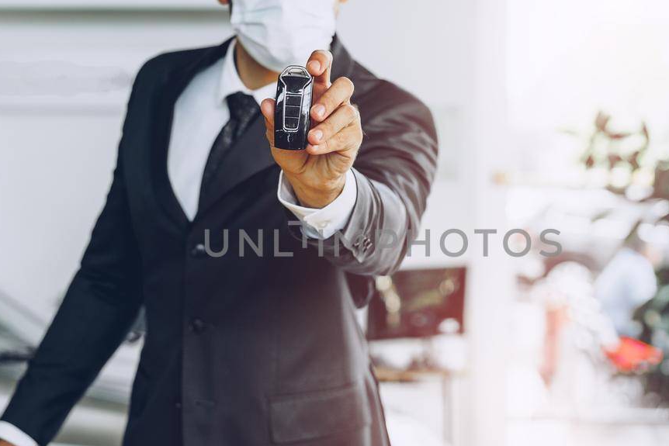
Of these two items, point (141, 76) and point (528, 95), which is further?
point (528, 95)

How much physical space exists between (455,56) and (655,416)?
6.63 feet

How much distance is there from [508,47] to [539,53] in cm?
16

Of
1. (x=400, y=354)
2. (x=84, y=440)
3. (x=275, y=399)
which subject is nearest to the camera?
(x=275, y=399)

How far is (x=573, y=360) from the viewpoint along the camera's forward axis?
17.7ft

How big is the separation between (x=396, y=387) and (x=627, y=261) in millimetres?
1189

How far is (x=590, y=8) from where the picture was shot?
528 centimetres

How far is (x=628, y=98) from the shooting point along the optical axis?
5.36 metres

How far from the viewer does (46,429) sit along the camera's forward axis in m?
1.60

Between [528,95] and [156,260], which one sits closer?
[156,260]

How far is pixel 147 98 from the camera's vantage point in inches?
60.0

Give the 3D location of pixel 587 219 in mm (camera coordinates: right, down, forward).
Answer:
(1102, -14, 4992)

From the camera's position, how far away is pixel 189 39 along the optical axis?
215 inches

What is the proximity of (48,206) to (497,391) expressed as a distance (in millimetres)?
2304

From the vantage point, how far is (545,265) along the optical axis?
5.09 metres

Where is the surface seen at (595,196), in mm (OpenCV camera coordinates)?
(1215, -123, 5321)

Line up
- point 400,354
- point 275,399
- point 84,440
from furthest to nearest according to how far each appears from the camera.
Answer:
point 400,354, point 84,440, point 275,399

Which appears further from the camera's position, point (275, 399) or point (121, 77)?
point (121, 77)

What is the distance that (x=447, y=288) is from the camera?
4234mm

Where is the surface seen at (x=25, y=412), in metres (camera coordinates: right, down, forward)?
(-0.42, 0.26, 1.59)

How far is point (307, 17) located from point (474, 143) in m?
3.80

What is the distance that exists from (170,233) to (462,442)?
4098mm

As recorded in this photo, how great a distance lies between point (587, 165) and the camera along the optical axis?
4.50 meters
